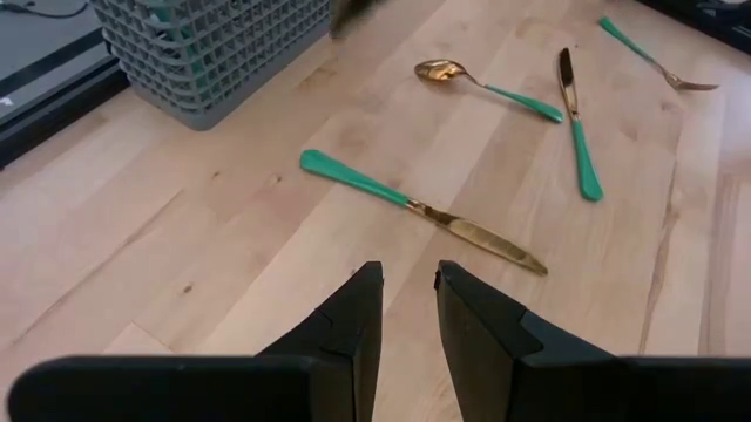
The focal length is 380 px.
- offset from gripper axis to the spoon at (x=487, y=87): right 10.7cm, then up 4.5cm
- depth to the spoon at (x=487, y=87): 41.2cm
